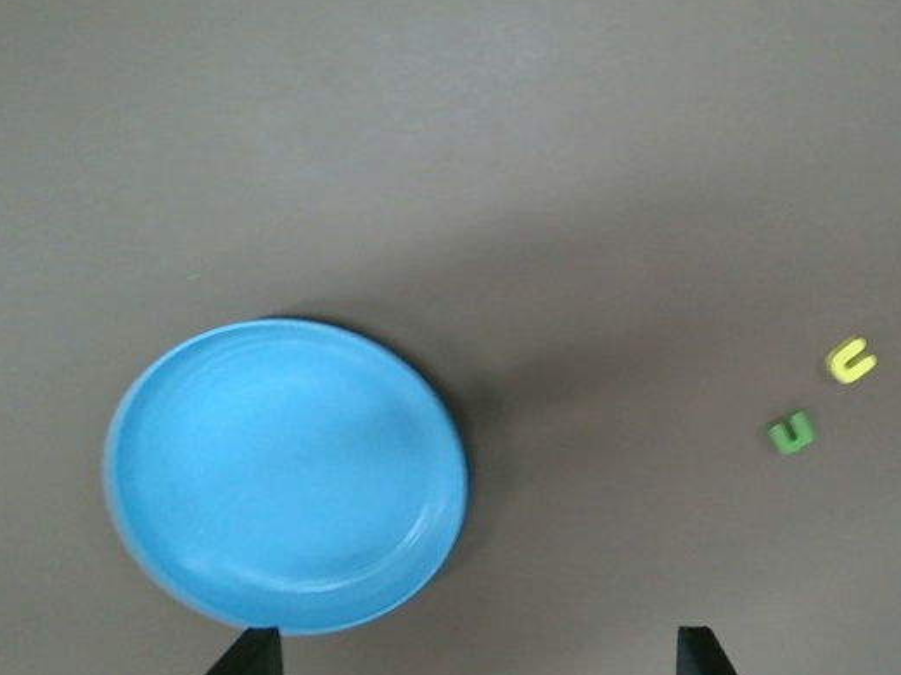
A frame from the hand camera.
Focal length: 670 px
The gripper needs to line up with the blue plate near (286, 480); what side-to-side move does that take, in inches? Left 5.2in
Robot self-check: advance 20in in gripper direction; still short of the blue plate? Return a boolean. False
